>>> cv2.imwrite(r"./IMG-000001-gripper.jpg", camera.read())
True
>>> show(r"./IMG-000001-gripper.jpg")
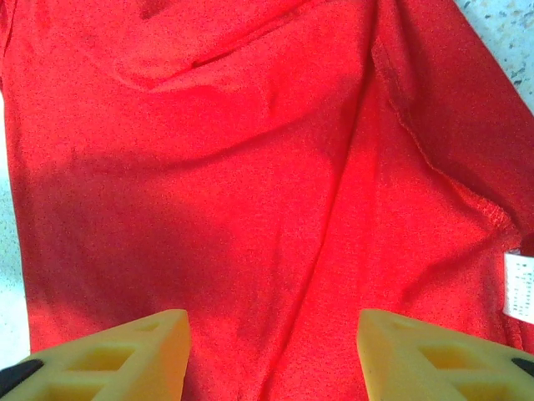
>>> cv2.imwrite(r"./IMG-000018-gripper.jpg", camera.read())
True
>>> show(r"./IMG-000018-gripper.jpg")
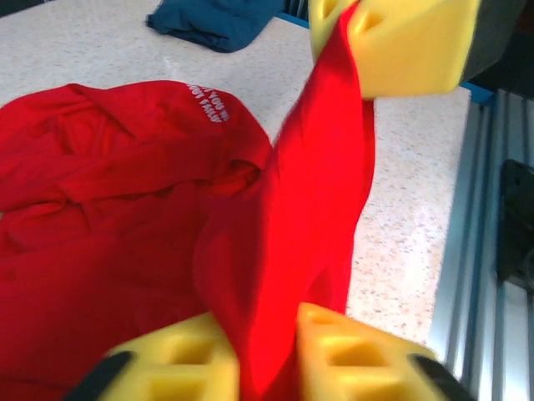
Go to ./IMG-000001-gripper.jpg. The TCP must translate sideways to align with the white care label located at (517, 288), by 11 cm to the right.
